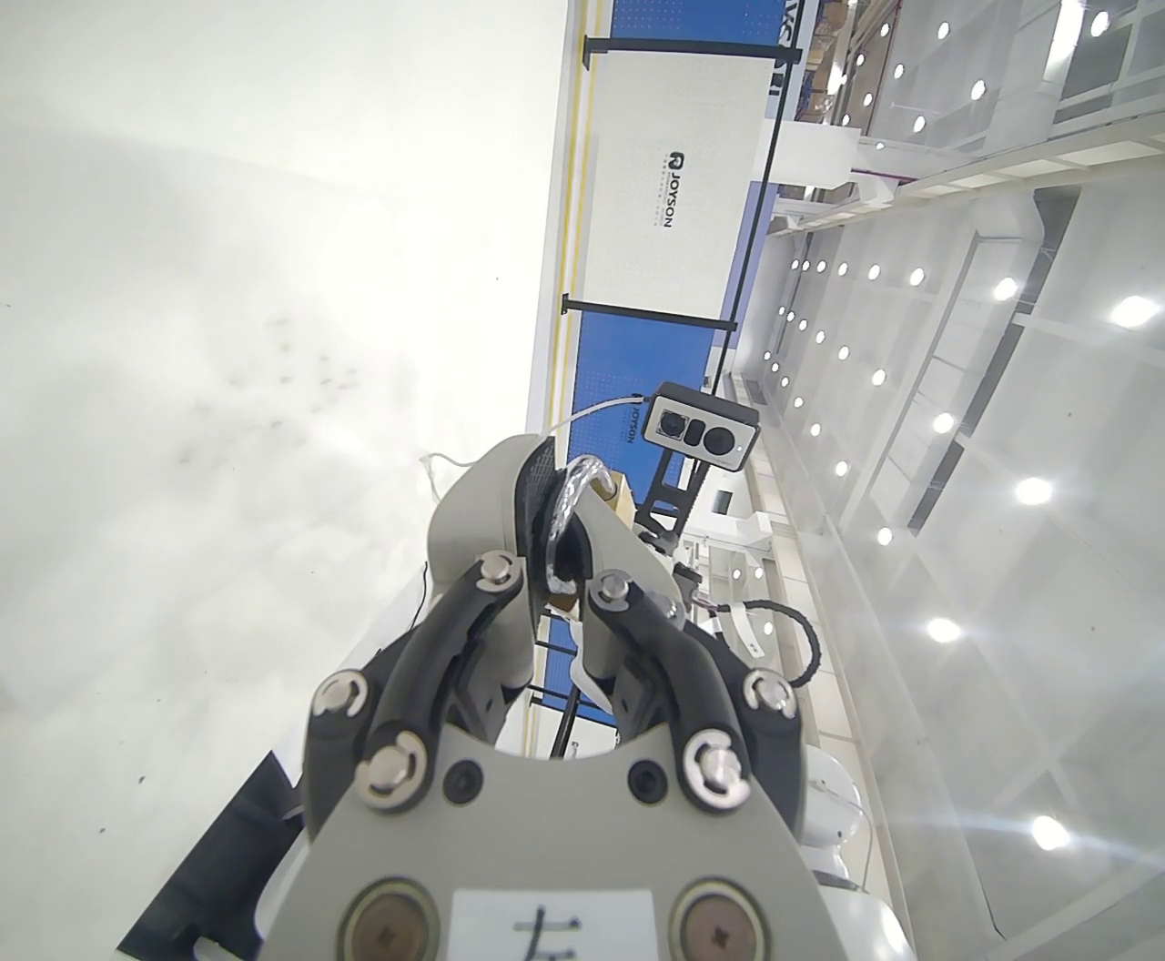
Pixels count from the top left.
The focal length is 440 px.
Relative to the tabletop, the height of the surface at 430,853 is 0.189 m.
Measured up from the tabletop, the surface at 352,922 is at 0.184 m.
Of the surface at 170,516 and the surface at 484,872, the surface at 170,516 is lower.
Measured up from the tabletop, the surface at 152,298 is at 0.000 m.
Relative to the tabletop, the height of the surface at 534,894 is 0.204 m.
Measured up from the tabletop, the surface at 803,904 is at 0.237 m.
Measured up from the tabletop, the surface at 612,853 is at 0.212 m.
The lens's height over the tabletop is 0.203 m.
